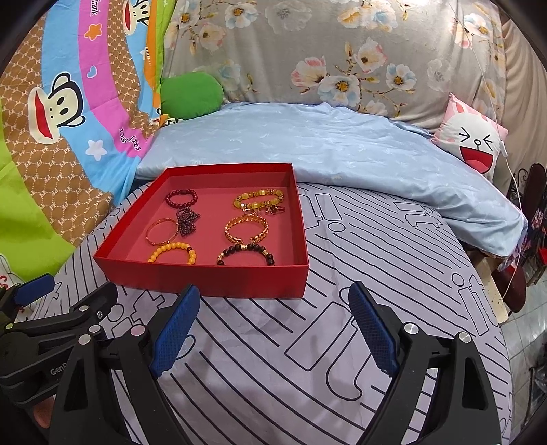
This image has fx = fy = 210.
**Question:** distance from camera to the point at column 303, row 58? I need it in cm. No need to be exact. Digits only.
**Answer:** 77

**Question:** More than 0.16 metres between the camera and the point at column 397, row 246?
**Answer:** Yes.

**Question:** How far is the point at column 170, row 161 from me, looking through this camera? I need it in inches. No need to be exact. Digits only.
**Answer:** 16

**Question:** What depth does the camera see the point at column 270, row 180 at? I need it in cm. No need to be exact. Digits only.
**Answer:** 38

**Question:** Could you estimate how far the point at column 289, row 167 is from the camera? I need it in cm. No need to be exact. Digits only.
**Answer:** 36

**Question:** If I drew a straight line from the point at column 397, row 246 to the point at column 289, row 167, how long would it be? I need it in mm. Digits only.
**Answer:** 223

